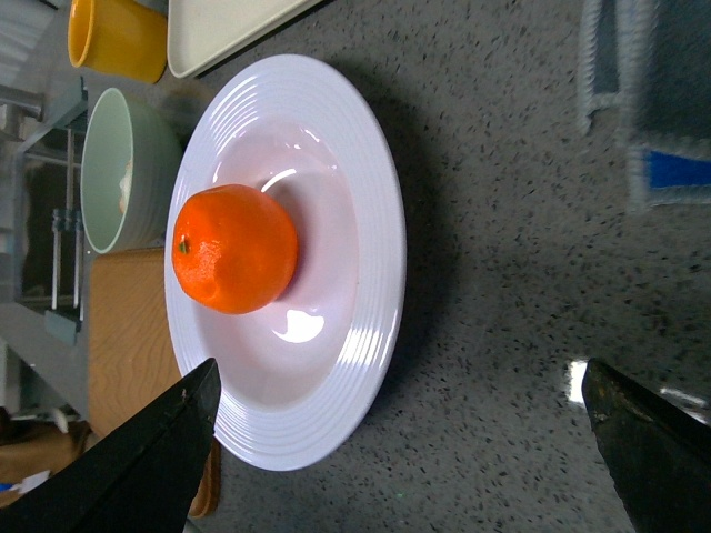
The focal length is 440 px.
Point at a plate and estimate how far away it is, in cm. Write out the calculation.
Pixel: (287, 130)
Opposite edges: (284, 56), (284, 470)
Size in the image = 470 − 56 = 414 px
Real size ≈ 21.0 cm
Distance = focal length × real size / size in the image = 440 × 21.0 / 414 = 22.3 cm
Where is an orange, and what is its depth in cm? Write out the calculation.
Pixel: (236, 247)
Opposite edges: (234, 184), (234, 313)
Size in the image = 313 − 184 = 129 px
Real size ≈ 7.2 cm
Distance = focal length × real size / size in the image = 440 × 7.2 / 129 = 24.6 cm
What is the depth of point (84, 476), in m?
0.065
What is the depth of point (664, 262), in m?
0.139
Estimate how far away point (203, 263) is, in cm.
23.0
